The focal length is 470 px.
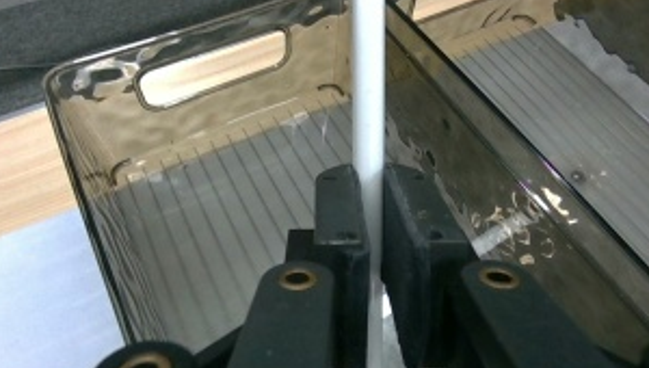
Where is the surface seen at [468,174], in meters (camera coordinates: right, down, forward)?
(0.067, -0.005, 0.217)

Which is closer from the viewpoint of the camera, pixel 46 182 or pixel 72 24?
pixel 46 182

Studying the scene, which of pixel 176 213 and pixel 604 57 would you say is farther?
pixel 604 57

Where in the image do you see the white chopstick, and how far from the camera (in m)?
(368, 42), 0.097 m

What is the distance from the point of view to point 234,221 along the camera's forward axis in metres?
0.250

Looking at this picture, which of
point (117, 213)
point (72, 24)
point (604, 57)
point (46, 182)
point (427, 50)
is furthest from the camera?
point (72, 24)

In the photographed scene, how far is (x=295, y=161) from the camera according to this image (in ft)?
0.891

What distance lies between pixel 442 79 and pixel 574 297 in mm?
107

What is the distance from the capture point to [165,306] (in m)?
0.225

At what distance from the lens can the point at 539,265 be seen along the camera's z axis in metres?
0.198

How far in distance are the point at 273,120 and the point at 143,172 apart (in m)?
0.081

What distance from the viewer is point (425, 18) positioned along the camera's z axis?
0.297 metres

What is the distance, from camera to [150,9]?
1297 millimetres

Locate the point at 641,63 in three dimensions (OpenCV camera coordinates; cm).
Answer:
(20.4, -7.7, 29.5)

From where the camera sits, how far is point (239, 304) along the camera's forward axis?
0.227 meters

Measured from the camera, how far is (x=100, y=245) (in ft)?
0.534

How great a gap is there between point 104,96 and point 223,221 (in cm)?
8.6

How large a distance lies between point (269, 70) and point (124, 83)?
0.258 feet
